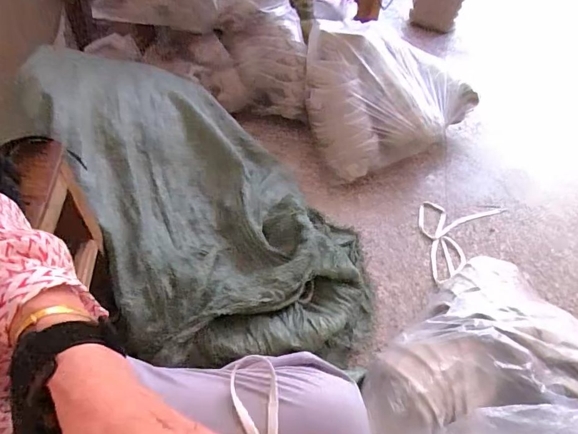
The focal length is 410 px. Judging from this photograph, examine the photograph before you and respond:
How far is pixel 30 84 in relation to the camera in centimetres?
75.0

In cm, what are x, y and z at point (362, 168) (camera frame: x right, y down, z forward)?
(19.0, -12.5, 105.7)

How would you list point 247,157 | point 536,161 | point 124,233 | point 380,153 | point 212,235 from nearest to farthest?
point 124,233
point 212,235
point 247,157
point 380,153
point 536,161

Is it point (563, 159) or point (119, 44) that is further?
point (563, 159)

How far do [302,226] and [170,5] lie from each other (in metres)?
0.58

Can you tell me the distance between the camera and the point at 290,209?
903 millimetres

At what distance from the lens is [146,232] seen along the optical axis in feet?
2.50

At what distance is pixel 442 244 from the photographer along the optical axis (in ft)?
3.32

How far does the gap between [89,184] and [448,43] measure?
147.2 centimetres

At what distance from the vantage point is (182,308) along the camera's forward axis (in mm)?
739

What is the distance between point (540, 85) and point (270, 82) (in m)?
1.24

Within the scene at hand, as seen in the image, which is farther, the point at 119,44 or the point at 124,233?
the point at 119,44

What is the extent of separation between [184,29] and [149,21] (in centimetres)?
9.1

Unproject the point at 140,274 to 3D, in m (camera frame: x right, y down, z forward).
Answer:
(-0.262, 0.102, 0.725)

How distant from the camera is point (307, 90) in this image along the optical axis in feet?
3.52

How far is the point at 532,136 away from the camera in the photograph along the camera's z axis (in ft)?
5.38

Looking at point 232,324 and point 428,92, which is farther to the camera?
point 428,92

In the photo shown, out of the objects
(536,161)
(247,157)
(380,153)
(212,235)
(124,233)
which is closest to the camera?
(124,233)

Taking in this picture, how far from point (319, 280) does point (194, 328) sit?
0.27 metres

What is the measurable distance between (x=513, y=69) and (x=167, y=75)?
56.28 inches

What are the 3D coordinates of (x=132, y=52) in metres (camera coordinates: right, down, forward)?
(-0.430, -0.451, 1.124)

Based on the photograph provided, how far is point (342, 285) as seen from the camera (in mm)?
849

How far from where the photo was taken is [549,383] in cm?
62.0
